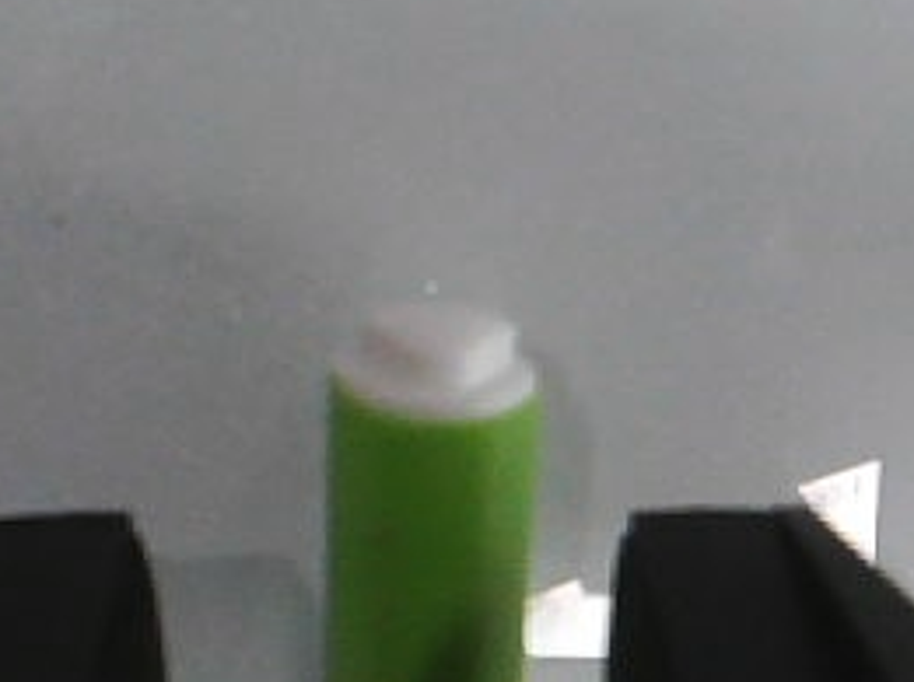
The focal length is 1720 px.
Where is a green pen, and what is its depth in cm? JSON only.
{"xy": [435, 396], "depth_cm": 12.3}
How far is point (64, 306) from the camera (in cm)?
13.8
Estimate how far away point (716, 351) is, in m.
0.138
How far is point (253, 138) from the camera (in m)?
0.136
